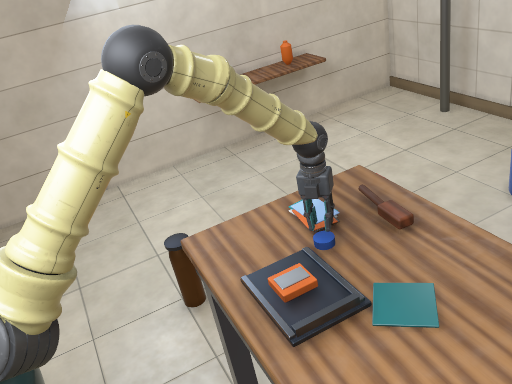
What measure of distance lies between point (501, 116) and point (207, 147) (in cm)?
220.1

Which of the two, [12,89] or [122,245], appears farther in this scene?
[12,89]

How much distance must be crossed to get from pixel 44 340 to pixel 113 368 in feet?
4.536

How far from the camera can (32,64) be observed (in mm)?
3131

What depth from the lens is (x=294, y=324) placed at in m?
0.998

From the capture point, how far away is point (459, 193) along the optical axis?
2.759 meters

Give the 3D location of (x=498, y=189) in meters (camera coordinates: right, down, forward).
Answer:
(1.357, -0.014, 2.723)

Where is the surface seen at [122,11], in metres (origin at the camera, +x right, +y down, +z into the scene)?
(-0.892, -1.207, 3.252)

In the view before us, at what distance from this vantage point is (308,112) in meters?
4.206

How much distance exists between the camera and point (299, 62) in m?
3.774

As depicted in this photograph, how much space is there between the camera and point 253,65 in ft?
12.520

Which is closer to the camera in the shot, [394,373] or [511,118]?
[394,373]

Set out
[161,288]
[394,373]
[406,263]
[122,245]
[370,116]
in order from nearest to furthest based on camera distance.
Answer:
[394,373] < [406,263] < [161,288] < [122,245] < [370,116]

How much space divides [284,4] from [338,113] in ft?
3.263

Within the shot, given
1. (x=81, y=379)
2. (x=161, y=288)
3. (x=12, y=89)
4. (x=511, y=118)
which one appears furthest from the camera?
(x=511, y=118)

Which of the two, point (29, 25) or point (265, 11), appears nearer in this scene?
point (29, 25)

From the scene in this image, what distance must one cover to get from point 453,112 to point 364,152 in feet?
2.876

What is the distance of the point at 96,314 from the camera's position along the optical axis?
2422 mm

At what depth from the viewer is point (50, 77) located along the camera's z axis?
3.206 metres

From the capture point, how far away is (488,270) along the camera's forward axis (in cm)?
108.1

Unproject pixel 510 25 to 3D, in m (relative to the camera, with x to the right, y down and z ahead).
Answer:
(1.673, -1.094, 3.197)

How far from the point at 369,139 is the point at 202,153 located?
4.288 feet

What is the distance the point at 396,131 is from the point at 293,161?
32.20 inches
